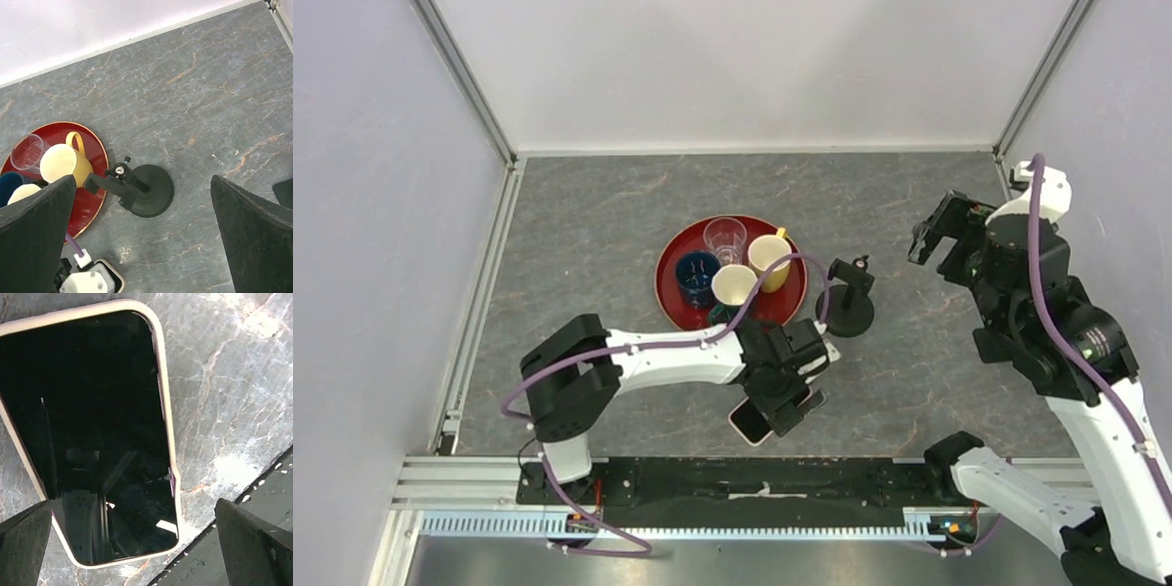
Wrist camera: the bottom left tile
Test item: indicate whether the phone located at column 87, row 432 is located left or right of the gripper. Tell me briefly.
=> Left, that's it.
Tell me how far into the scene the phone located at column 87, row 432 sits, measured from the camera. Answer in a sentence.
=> Its depth is about 13.6cm.
